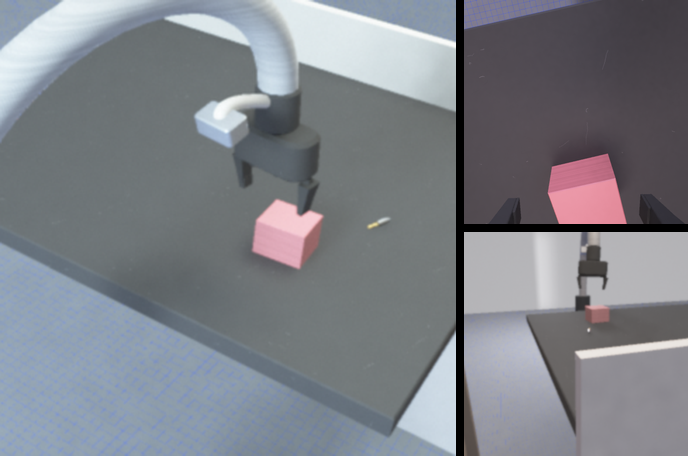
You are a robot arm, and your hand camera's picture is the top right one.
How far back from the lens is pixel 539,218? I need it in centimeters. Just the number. 28.9
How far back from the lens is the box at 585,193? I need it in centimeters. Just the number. 21.8
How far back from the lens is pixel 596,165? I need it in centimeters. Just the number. 24.3
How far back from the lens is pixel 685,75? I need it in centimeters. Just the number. 23.5
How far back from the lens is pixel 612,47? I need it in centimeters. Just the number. 22.5
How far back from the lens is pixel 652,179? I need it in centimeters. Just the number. 27.3
